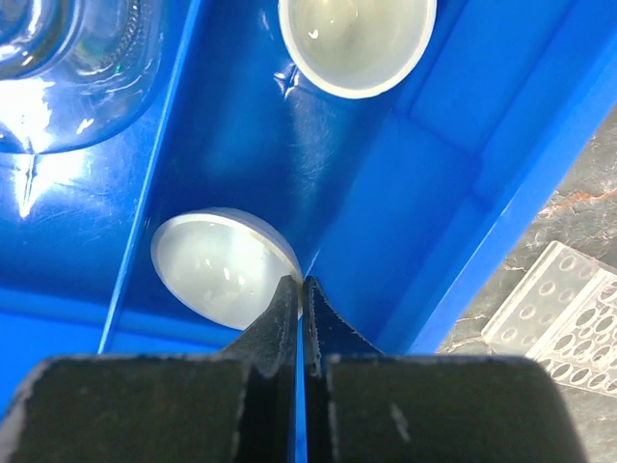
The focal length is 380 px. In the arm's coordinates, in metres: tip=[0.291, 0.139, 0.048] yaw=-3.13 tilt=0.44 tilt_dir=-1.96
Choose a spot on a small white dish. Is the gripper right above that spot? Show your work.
Small white dish: pixel (219, 259)
Spot straight below the gripper: (288, 244)
Error right in the picture ≈ -0.032 m
Error up in the picture ≈ 0.002 m
Picture right, in the arm's axes = (cos(yaw), sin(yaw)) = (cos(-3.13), sin(-3.13)) = (-1.000, -0.012)
Picture up, in the arm's axes = (-sin(yaw), cos(yaw)) = (0.012, -1.000)
Move = error right × picture right + error up × picture up = -0.032 × (-1.000, -0.012) + 0.002 × (0.012, -1.000) = (0.032, -0.002) m
Goal = tip + move = (0.291, 0.139) + (0.032, -0.002) = (0.323, 0.137) m
Length of the move = √(0.032² + (-0.002)²) = 0.032 m
Lined up (within 0.02 m)? 0.032 ≥ 0.02, so no
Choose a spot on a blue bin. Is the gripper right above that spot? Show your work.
Blue bin: pixel (401, 193)
Spot straight below the gripper: (288, 244)
Error right in the picture ≈ 0.033 m
Error up in the picture ≈ 0.039 m
Picture right, in the arm's axes = (cos(yaw), sin(yaw)) = (cos(-3.13), sin(-3.13)) = (-1.000, -0.012)
Picture up, in the arm's axes = (-sin(yaw), cos(yaw)) = (0.012, -1.000)
Move = error right × picture right + error up × picture up = 0.033 × (-1.000, -0.012) + 0.039 × (0.012, -1.000) = (-0.033, -0.039) m
Goal = tip + move = (0.291, 0.139) + (-0.033, -0.039) = (0.258, 0.100) m
Length of the move = √((-0.033)² + (-0.039)²) = 0.051 m
Lined up (within 0.02 m)? 0.051 ≥ 0.02, so no
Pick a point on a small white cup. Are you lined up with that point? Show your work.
Small white cup: pixel (354, 47)
Spot straight below the gripper: (288, 244)
Error right in the picture ≈ 0.016 m
Error up in the picture ≈ 0.084 m
Picture right, in the arm's axes = (cos(yaw), sin(yaw)) = (cos(-3.13), sin(-3.13)) = (-1.000, -0.012)
Picture up, in the arm's axes = (-sin(yaw), cos(yaw)) = (0.012, -1.000)
Move = error right × picture right + error up × picture up = 0.016 × (-1.000, -0.012) + 0.084 × (0.012, -1.000) = (-0.015, -0.084) m
Goal = tip + move = (0.291, 0.139) + (-0.015, -0.084) = (0.276, 0.055) m
Length of the move = √((-0.015)² + (-0.084)²) = 0.085 m
Lined up (within 0.02 m)? 0.085 ≥ 0.02, so no
